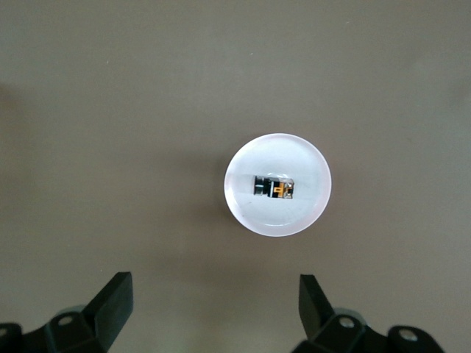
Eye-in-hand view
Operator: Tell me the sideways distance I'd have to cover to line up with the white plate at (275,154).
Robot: Roughly 3.2in to the right for the white plate.
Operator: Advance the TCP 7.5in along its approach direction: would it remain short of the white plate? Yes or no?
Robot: yes
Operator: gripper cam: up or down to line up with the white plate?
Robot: It has to go up to point at the white plate.
